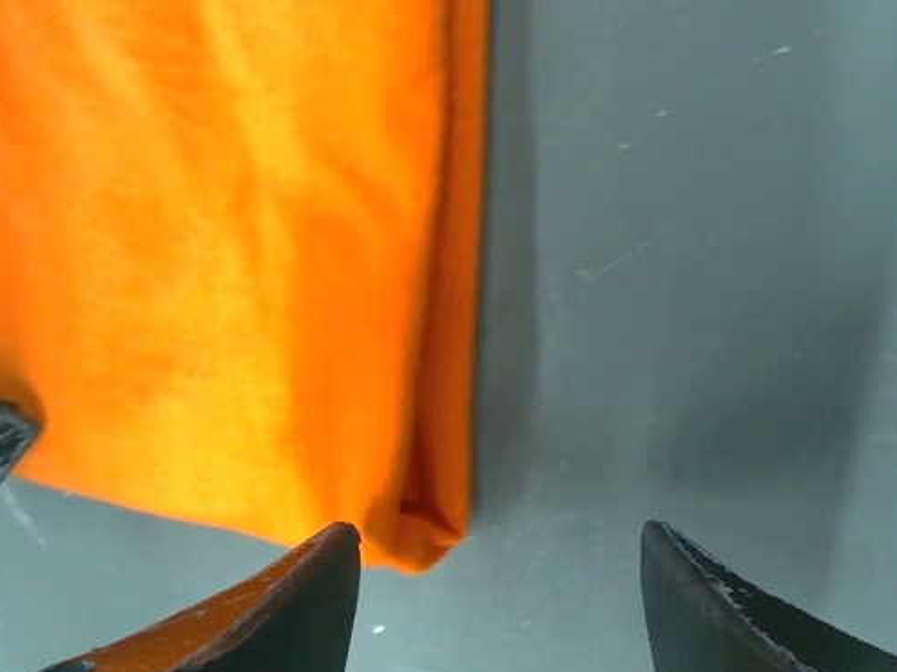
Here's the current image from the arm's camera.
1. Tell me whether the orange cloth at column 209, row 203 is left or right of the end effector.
left
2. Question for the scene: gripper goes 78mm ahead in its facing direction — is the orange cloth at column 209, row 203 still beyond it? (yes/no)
no
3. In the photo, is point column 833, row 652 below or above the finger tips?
below
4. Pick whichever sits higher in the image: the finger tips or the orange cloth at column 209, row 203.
the orange cloth at column 209, row 203
